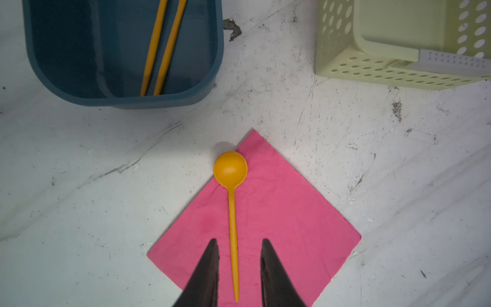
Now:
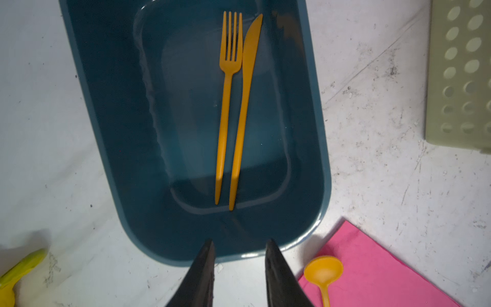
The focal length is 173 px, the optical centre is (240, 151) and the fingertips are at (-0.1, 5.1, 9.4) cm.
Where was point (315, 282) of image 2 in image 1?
[224, 184]
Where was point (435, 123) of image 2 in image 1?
[319, 57]
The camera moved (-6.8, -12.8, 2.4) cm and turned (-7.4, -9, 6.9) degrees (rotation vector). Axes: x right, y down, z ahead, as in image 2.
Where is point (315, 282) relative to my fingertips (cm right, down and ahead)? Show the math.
Same point in image 1: (224, 184)
Lens distortion: small
With the camera's turn undone = (224, 184) rotated by (7.4, 9, -6.9) degrees = (254, 161)
Disparity in y = 161 - 282 = -121 px
Pixels from centre = 161 - 151 = 10 px
Depth = (focal length * move down - pixels from centre * move ahead) / disparity = (173 * (-12.8) - 10 * 2.4) / (-121) = (-2214.4 - 24) / (-121) = -2238.4 / (-121) = 18.5 cm
Right of the camera ≈ 7.9 cm
Down from the camera ≈ 13.2 cm
From the fingertips = (right, down, depth) - fingertips = (7.9, 13.2, 18.5) - (-0.1, 5.1, 9.4) = (8.0, 8.1, 9.1) cm
If I closed now, would that point be between the fingertips? no
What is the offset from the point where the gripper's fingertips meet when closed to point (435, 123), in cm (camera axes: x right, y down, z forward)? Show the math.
Same point in image 1: (319, 57)
Lens distortion: small
With the camera's turn undone = (319, 57) rotated by (7.4, 9, -6.9) degrees = (348, 2)
Disparity in y = 2 - 123 = -121 px
Pixels from centre = 2 - 151 = -149 px
Depth = (focal length * move down - pixels from centre * move ahead) / disparity = (173 * (-12.8) - (-149) * 2.4) / (-121) = (-2214.4 - (-357.6)) / (-121) = -1856.8 / (-121) = 15.3 cm
Right of the camera ≈ 17.3 cm
Down from the camera ≈ -2.2 cm
From the fingertips = (right, down, depth) - fingertips = (17.3, -2.2, 15.3) - (-0.1, 5.1, 9.4) = (17.4, -7.3, 5.9) cm
If I closed now, would that point be between the fingertips? no
